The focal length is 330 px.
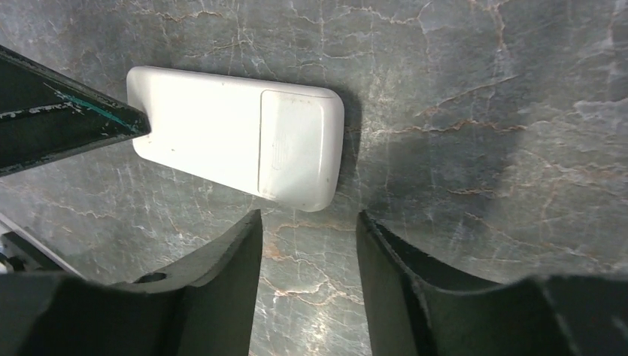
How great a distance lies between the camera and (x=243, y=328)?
104 mm

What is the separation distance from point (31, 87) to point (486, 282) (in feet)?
0.621

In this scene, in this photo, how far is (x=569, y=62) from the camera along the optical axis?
0.339 ft

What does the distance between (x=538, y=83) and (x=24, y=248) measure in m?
0.471

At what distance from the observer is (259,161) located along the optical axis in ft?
0.498

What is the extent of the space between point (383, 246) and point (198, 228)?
15.0 cm

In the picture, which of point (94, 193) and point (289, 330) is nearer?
point (289, 330)

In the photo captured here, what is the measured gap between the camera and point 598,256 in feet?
0.371

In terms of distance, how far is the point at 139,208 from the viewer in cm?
23.8

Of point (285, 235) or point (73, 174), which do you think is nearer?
point (285, 235)

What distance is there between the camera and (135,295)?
0.140 feet

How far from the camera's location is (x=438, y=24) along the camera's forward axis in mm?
118

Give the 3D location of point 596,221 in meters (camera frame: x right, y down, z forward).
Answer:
(0.097, 0.015, 0.111)

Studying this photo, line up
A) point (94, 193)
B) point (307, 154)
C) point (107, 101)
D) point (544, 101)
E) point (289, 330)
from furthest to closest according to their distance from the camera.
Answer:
point (94, 193), point (289, 330), point (107, 101), point (307, 154), point (544, 101)

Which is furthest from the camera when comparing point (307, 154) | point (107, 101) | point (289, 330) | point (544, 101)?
point (289, 330)

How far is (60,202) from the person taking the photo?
0.973ft

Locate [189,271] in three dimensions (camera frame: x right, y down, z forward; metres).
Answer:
(-0.031, 0.023, 0.080)

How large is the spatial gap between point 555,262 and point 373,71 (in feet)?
0.329

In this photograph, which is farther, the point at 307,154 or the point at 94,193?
the point at 94,193

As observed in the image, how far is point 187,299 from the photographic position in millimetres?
59

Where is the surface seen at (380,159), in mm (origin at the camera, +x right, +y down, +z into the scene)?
(29, -8, 142)

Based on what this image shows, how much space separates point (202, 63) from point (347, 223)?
11.4cm
